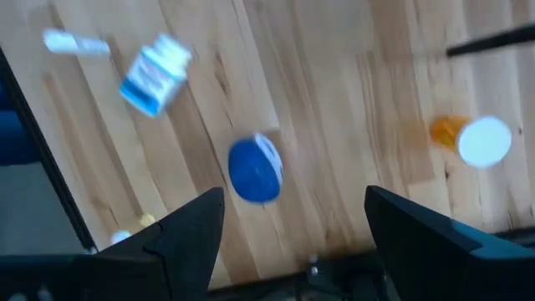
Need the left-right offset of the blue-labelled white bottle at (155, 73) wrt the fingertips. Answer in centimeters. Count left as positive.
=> +14.0
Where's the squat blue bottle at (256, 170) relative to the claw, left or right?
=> left
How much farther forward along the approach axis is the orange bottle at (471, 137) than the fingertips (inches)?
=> 5.6
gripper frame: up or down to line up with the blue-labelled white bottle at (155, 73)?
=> up
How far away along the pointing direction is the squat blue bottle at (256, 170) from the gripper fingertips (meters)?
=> 0.135
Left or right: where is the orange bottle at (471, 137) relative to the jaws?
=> right
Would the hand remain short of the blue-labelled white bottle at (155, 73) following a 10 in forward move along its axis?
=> no
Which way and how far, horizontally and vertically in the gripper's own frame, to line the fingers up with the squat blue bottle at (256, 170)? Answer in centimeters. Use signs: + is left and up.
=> +2.7, -4.9
